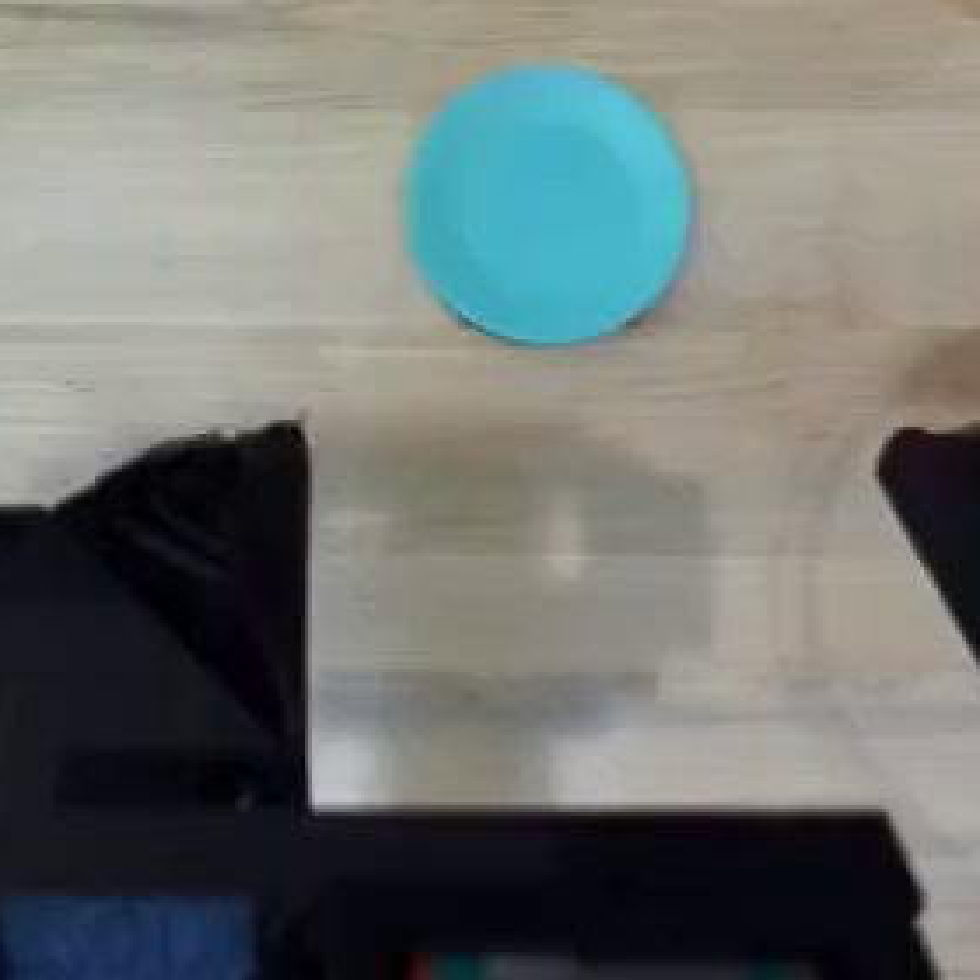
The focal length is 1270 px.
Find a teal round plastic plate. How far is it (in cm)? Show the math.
Pixel: (547, 190)
Edge pixels: (407, 206), (691, 206)
Span in pixels = 691 - 407 = 284 px
Actual span ≈ 11.4 cm
Depth = focal length × actual span / span in pixels = 1270 × 11.4 / 284 = 51.0 cm
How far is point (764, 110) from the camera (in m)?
0.53
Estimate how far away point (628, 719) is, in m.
0.50
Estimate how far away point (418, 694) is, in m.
0.50
